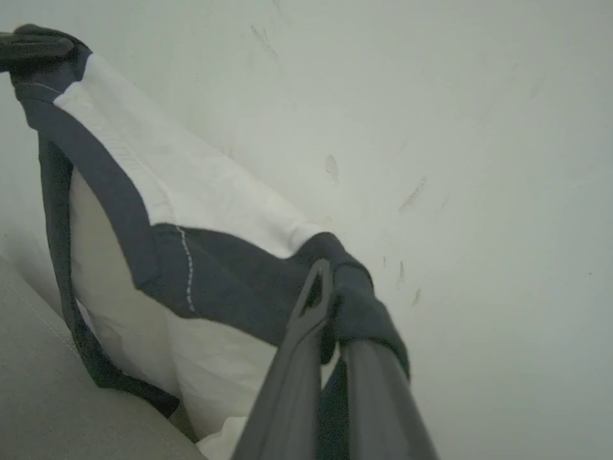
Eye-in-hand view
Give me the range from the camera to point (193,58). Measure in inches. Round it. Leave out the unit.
10
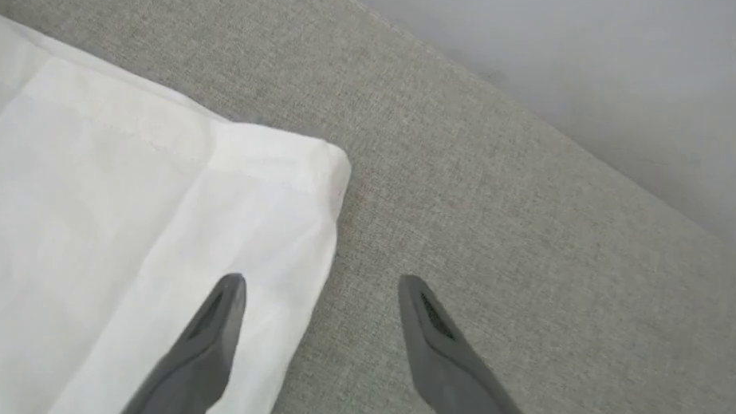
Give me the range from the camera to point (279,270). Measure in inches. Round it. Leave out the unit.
6
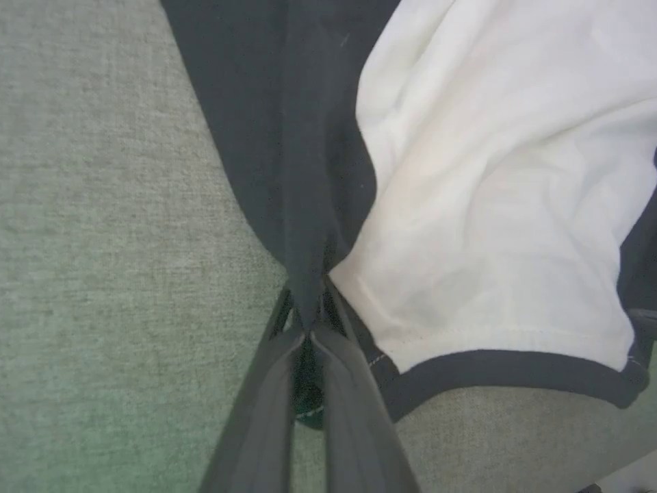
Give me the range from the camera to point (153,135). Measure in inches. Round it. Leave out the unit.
4
